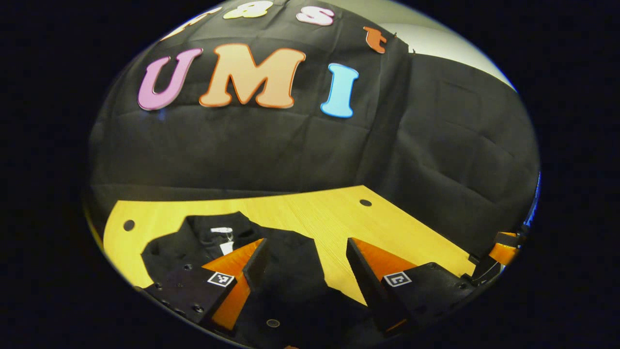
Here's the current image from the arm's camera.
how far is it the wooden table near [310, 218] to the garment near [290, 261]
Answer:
0.176 metres
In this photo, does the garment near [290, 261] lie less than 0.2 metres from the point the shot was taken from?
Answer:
nope
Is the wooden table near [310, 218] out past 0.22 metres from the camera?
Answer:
yep
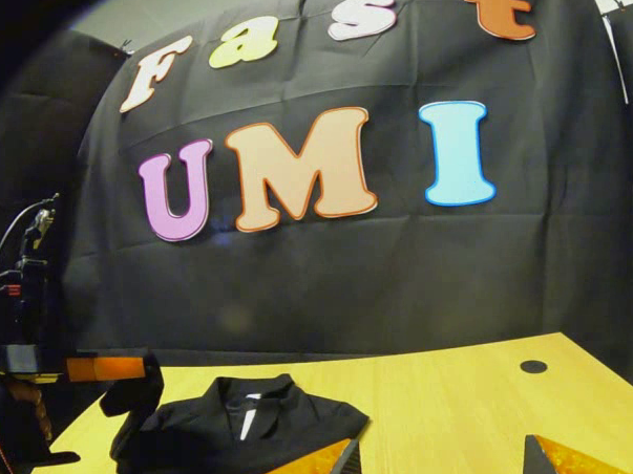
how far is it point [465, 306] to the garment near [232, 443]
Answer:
0.620 metres
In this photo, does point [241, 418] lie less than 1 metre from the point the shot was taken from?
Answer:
yep
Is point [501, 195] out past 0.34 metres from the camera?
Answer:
yep
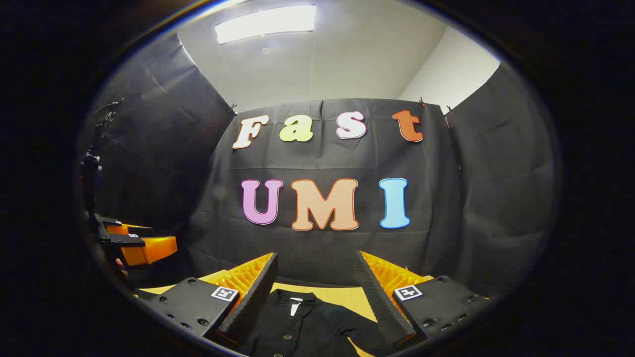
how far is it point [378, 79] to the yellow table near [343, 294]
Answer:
2.729 metres
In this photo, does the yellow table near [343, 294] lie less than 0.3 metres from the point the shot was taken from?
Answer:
nope
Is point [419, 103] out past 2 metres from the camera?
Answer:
nope
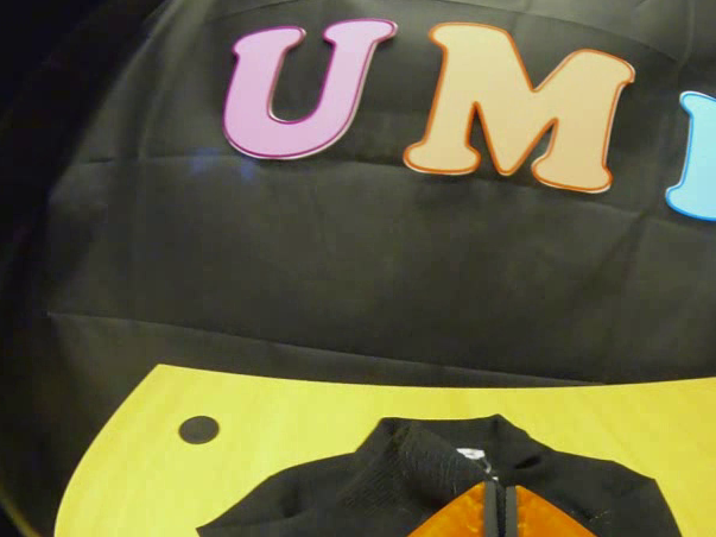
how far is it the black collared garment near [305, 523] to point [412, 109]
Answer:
0.587 metres
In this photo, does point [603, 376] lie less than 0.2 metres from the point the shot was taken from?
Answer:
nope
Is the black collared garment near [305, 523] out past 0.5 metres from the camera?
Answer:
nope
